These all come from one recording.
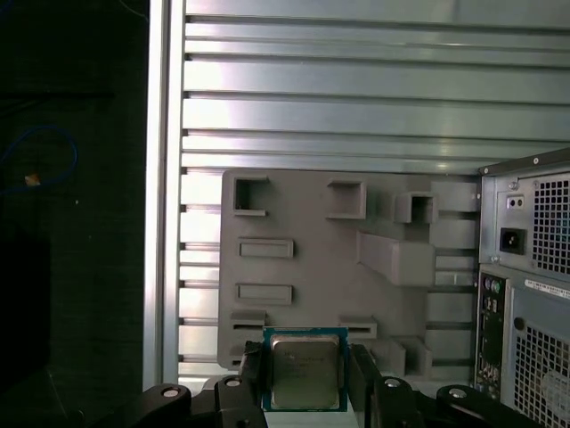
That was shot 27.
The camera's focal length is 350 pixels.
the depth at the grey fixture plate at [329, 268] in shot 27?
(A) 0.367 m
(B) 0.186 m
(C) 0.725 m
(A)
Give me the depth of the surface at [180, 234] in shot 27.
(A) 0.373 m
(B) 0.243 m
(A)
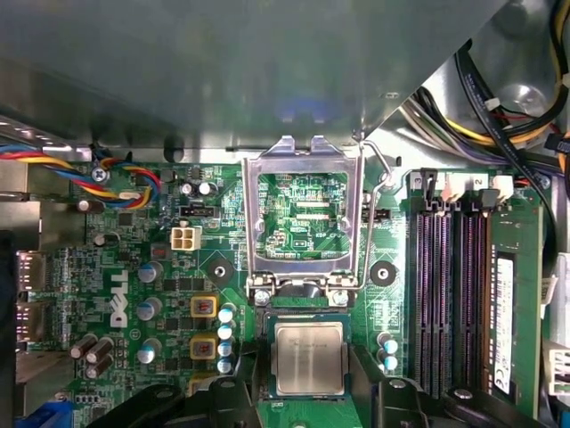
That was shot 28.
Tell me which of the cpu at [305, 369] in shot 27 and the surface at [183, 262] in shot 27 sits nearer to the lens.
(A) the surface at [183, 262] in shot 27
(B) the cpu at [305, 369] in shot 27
(B)
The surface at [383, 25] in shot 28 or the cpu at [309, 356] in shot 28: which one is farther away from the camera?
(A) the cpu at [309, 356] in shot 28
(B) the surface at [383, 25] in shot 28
(A)
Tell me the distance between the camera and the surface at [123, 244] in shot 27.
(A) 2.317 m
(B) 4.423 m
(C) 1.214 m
(C)
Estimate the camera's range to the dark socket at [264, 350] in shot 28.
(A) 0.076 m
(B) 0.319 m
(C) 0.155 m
(C)
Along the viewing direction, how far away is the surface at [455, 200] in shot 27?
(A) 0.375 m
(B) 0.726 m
(A)
